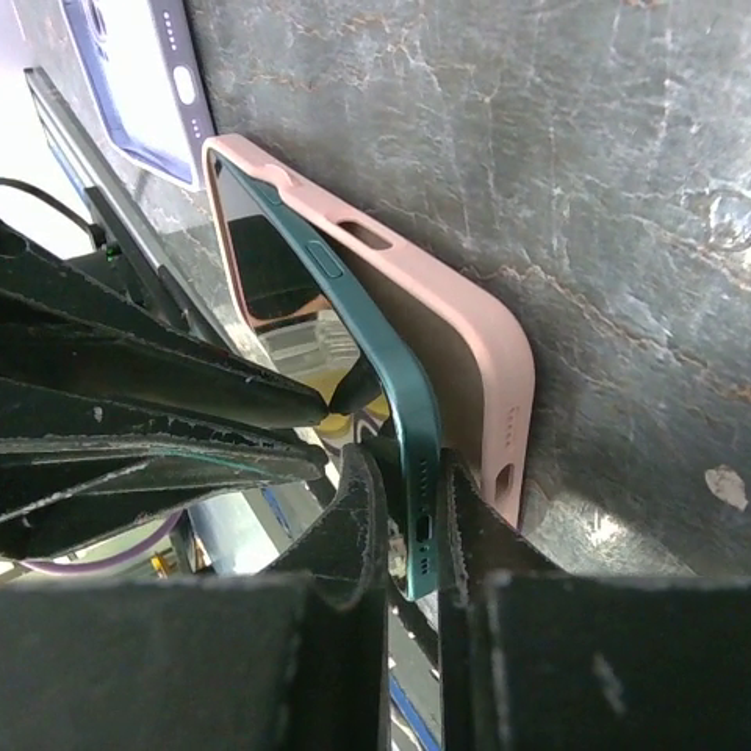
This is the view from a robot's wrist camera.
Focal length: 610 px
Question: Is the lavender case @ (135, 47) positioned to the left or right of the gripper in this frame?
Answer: Left

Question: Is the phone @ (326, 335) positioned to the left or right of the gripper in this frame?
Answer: Left

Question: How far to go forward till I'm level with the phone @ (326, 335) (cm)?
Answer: 5.6 cm

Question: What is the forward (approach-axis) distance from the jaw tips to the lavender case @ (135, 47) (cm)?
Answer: 18.4 cm

